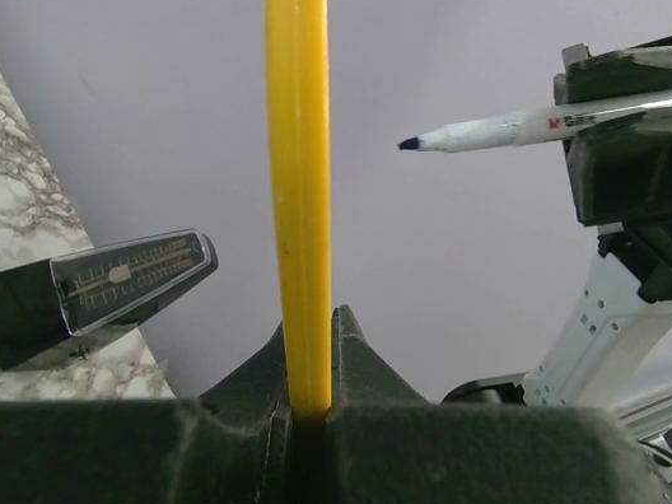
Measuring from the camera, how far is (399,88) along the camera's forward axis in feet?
2.27

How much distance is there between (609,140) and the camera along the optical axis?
0.14 m

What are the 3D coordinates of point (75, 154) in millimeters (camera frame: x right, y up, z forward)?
(-370, 138, 710)

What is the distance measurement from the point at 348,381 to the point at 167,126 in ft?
2.29

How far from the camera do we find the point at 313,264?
0.07 m

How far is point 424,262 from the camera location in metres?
0.74

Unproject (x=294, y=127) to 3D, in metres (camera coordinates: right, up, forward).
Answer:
(-0.005, 0.016, 0.063)

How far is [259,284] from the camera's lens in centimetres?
75.1

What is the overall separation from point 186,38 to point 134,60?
7.9cm

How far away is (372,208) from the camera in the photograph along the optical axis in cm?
72.5

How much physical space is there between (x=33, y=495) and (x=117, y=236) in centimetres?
76.3

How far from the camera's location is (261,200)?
2.394 feet

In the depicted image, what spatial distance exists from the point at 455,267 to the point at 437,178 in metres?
0.14

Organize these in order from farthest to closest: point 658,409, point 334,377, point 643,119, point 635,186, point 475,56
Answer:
1. point 658,409
2. point 475,56
3. point 635,186
4. point 643,119
5. point 334,377

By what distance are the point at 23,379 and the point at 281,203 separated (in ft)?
1.67

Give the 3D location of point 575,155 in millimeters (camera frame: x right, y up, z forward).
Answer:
(75, 30, 154)

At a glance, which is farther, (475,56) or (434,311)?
(434,311)

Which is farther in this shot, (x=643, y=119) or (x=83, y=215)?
(x=83, y=215)

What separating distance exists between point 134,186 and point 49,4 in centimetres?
26.8

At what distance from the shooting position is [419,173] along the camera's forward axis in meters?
0.72

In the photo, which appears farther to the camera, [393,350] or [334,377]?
[393,350]

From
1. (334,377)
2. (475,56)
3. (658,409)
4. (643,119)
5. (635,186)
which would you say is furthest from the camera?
(658,409)

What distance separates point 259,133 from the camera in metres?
0.71
